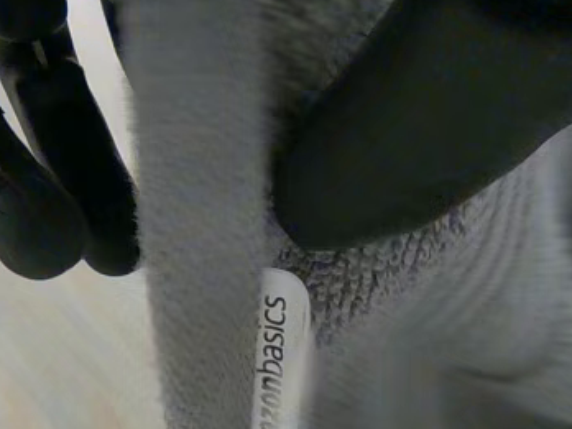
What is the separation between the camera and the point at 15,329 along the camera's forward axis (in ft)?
1.516

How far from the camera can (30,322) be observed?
1.526 feet

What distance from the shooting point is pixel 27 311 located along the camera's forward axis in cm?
46.8

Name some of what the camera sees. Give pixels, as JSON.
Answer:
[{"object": "towel", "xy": [219, 209]}]

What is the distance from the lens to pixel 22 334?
462 mm
